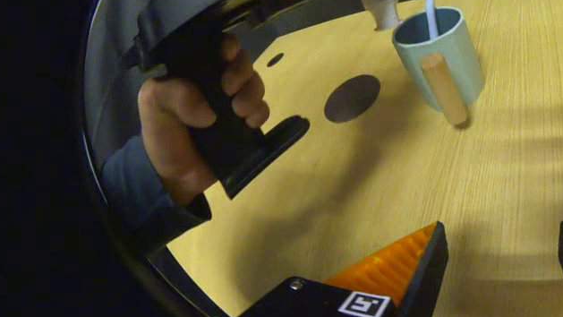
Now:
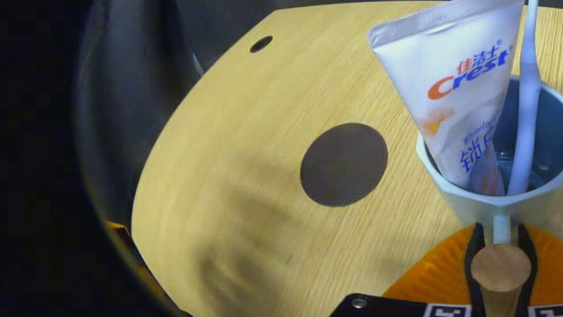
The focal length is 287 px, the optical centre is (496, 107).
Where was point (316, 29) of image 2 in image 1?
[318, 38]
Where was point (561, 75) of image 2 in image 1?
[484, 26]
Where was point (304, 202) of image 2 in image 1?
[329, 125]
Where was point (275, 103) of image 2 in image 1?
[299, 85]
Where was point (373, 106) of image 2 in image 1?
[369, 64]
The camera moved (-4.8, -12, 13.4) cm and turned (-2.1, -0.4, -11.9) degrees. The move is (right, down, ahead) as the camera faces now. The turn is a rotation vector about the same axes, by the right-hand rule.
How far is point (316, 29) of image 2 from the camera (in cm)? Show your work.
In image 1: (318, 38)
Lens distortion: too large to triangulate
Estimated depth ≈ 37.0 cm
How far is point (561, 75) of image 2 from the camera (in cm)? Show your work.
In image 1: (484, 26)
Lens distortion: too large to triangulate
Estimated depth ≈ 27.0 cm
